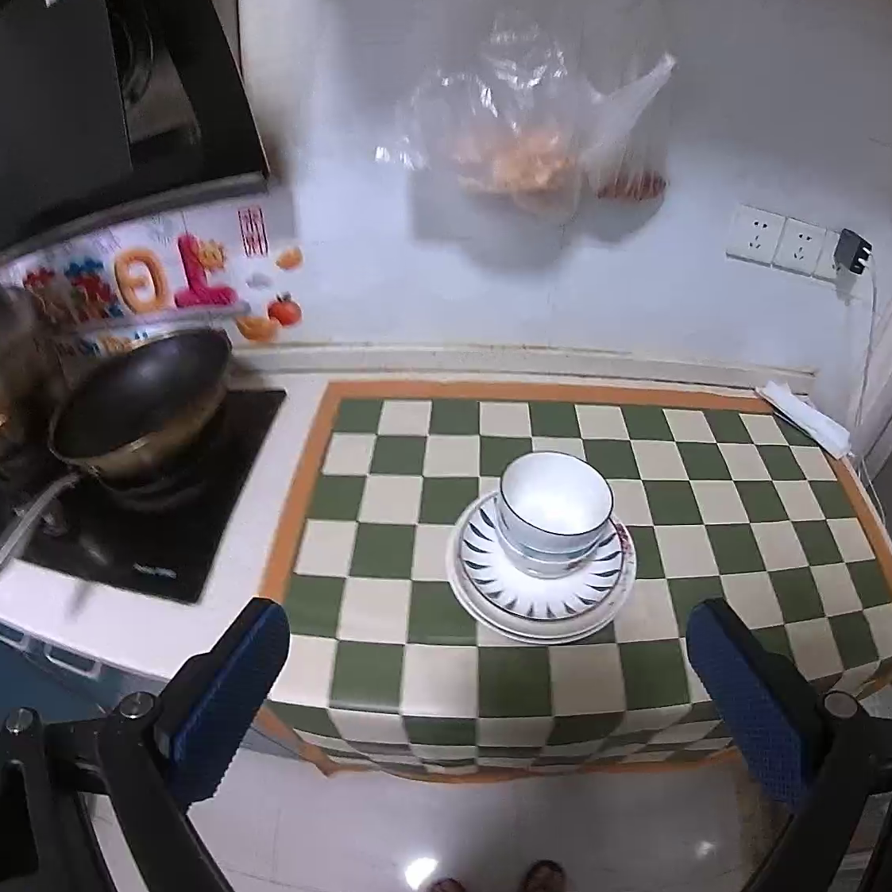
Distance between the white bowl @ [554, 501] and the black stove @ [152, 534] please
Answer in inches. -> Looks like 20.7 inches.
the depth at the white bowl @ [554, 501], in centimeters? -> That's 47.9 centimeters.
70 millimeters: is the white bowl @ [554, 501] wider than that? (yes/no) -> yes
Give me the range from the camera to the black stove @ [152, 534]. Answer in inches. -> Depth: 21.4 inches.
